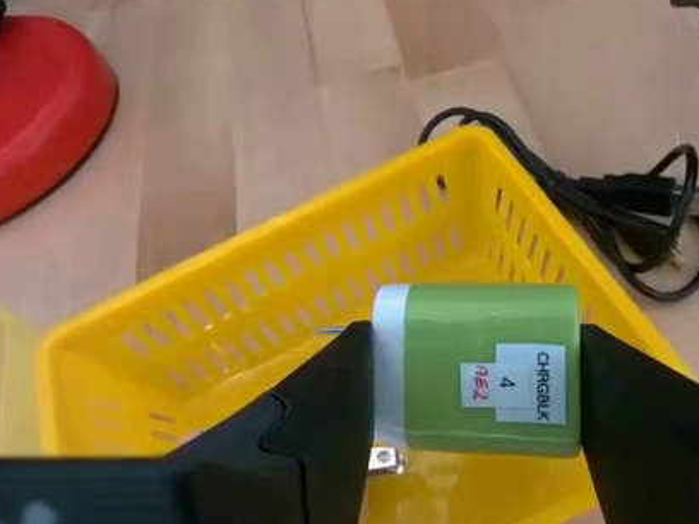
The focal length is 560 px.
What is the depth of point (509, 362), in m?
0.092
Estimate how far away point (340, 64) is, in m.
0.290
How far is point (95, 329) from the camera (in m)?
0.161
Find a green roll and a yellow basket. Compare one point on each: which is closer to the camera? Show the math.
Green roll: at (475, 341), depth: about 9.3 cm
Yellow basket: at (158, 362), depth: about 17.9 cm
Comparison: 9.3 < 17.9
Answer: green roll
